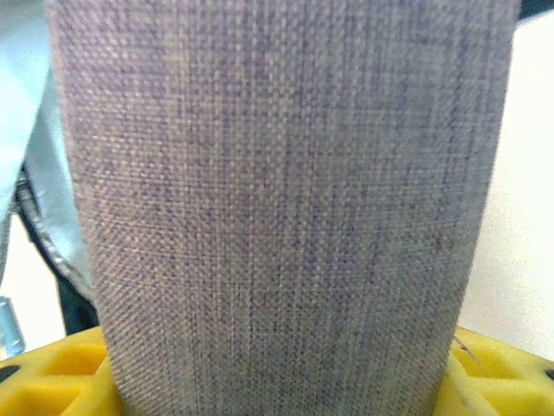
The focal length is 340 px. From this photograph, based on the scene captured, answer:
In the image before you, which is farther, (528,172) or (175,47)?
(528,172)

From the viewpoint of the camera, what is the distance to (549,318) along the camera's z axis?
0.150m

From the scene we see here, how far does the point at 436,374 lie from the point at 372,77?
0.053m

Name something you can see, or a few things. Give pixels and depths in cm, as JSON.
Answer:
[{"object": "pouch", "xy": [277, 199], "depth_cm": 5.0}]

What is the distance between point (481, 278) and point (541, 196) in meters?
0.046

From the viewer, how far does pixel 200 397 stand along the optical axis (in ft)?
0.186

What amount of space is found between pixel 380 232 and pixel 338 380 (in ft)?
0.087

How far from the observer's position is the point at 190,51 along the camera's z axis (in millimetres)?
45

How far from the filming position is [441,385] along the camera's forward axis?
0.196 feet

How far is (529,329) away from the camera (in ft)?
0.506

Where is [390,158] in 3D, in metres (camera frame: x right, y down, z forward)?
(0.017, -0.007, 0.050)

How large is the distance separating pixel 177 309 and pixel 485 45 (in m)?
0.060

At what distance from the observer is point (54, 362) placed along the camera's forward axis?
6.4cm

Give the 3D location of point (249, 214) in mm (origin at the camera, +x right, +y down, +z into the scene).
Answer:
(-4, 1, 50)

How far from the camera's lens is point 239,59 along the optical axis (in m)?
0.045

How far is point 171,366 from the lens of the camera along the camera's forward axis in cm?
5.5

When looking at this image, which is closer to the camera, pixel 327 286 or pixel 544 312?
pixel 327 286
